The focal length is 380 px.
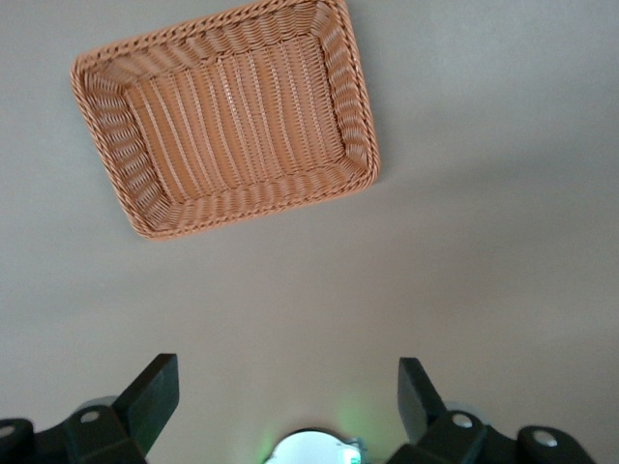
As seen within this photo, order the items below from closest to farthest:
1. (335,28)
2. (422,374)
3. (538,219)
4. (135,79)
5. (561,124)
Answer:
(422,374), (335,28), (135,79), (561,124), (538,219)

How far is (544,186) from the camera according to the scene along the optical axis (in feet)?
1.842

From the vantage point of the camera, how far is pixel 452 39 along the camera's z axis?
49.7 centimetres

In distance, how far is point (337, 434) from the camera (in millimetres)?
702

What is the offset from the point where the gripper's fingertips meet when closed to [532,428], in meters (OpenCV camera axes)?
(0.070, -0.010, -0.063)

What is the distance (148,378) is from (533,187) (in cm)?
59.5

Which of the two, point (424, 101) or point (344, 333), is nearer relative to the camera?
point (424, 101)

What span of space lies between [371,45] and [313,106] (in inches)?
4.33

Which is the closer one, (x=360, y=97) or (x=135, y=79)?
(x=360, y=97)

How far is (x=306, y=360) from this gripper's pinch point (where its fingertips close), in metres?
0.507

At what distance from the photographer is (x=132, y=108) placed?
509mm

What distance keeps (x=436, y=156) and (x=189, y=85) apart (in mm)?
360

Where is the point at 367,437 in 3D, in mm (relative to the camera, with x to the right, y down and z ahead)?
(103, 382, 706)

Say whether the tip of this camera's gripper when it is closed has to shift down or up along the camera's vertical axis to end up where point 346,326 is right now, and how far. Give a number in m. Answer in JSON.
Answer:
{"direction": "down", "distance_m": 0.089}

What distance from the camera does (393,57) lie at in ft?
1.649

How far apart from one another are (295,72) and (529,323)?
555 millimetres

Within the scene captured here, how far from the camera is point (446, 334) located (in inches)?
25.11

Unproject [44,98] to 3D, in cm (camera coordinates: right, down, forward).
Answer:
(-36.9, -19.0, 51.0)

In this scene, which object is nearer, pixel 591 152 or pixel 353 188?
pixel 353 188

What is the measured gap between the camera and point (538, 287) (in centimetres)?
61.4

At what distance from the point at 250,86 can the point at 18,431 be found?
48.0 centimetres

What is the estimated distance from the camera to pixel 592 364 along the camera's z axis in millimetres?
664

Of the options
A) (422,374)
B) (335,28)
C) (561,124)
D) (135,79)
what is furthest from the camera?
(561,124)

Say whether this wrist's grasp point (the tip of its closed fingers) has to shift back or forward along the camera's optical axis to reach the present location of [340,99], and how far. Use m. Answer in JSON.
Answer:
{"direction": "forward", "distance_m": 0.329}

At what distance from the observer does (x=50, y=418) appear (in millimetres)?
676

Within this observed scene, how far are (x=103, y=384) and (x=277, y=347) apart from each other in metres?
0.317

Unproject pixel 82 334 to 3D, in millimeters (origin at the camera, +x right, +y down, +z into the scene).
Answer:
(-386, 166, 625)
